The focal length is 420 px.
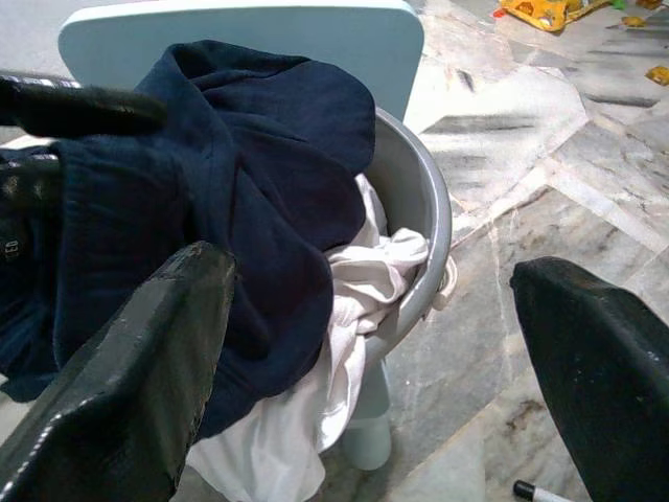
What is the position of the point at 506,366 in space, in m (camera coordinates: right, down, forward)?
(0.345, 0.235, 0.849)

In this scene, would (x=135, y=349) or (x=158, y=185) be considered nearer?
(x=135, y=349)

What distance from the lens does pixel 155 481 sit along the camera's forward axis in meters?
0.065

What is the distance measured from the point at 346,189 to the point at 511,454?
693 mm

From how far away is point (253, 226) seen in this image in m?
0.231

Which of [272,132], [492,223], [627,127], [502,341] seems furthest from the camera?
[627,127]

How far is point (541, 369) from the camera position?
88 millimetres

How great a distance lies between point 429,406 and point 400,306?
23.86 inches

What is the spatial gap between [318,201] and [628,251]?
1.012 meters

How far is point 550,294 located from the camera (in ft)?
0.275

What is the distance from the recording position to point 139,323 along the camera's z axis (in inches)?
2.53

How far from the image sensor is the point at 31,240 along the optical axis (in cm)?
17.9

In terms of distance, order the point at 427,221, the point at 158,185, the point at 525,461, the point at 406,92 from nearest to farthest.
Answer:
the point at 158,185 < the point at 427,221 < the point at 406,92 < the point at 525,461

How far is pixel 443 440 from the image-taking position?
77.2 centimetres

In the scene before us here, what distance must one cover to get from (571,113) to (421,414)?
1.046 meters

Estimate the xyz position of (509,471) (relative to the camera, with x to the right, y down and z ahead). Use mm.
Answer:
(308, 390, 742)

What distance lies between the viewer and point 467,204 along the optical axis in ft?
3.574

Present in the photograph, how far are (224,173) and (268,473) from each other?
0.582 ft

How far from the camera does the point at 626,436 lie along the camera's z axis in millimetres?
63

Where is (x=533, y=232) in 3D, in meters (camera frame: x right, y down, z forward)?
(0.489, -0.044, 1.035)

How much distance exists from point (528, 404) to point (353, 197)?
0.703 m

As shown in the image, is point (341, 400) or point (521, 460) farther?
point (521, 460)

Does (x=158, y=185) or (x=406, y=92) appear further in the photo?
(x=406, y=92)
